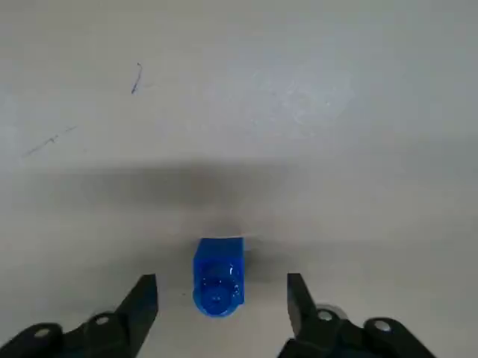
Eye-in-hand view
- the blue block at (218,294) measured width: 28mm
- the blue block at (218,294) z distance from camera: 152mm
